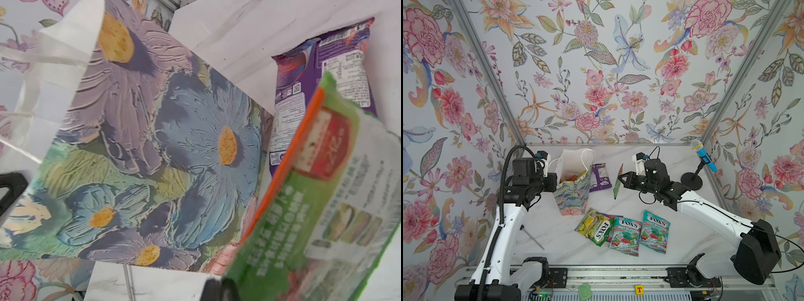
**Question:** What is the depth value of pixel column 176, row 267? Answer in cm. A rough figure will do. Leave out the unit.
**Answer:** 29

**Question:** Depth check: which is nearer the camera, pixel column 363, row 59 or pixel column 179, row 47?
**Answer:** pixel column 179, row 47

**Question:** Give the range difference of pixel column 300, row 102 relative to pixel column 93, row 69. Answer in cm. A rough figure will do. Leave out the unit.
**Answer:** 15

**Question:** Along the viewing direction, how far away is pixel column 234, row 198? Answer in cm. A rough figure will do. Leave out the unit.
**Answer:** 30

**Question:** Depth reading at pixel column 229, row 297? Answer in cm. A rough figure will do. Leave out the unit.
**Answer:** 8

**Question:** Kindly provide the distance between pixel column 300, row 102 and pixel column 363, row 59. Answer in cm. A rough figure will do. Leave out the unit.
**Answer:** 8

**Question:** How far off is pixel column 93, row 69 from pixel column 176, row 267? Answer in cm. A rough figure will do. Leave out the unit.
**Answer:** 20

